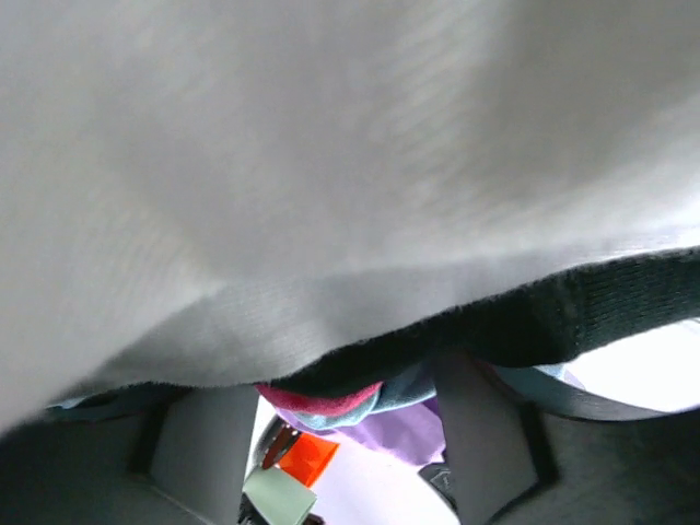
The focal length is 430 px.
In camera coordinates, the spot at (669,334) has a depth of 35.5 inches.
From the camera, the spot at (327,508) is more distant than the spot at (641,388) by 6.8 inches.
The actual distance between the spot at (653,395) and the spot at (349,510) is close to 29.5 inches.
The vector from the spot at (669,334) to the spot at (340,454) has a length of 31.7 inches.
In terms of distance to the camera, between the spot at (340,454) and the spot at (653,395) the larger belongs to the spot at (340,454).
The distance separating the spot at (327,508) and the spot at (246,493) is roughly 18.6 inches.
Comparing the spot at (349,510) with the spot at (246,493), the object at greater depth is the spot at (349,510).
